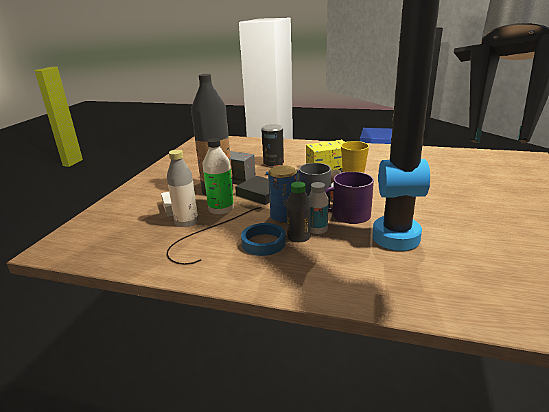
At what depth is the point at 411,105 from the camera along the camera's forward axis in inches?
28.10

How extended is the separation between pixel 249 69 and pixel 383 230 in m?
1.930

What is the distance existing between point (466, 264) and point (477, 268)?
0.065 feet

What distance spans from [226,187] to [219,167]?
0.054 meters

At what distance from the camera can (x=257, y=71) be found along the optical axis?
2.490 metres

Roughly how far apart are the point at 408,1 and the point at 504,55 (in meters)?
0.261

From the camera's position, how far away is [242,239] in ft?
2.765

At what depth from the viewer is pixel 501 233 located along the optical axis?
87.1cm

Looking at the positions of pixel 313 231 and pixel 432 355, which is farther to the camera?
pixel 432 355

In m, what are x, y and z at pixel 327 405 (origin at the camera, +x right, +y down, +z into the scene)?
(0.196, 0.734, 1.481)

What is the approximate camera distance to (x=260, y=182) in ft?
3.580

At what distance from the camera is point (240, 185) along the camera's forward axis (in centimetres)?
108.4

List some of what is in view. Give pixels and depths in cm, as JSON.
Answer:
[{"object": "can", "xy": [272, 145], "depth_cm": 122.5}, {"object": "mug", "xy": [352, 198], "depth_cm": 90.2}]

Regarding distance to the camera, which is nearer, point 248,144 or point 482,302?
point 482,302

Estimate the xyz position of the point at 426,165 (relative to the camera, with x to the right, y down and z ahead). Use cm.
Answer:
(29.1, -7.7, 76.9)

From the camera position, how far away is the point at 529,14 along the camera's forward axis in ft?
1.331

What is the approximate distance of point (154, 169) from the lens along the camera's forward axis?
1288 millimetres

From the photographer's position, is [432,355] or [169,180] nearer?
[169,180]
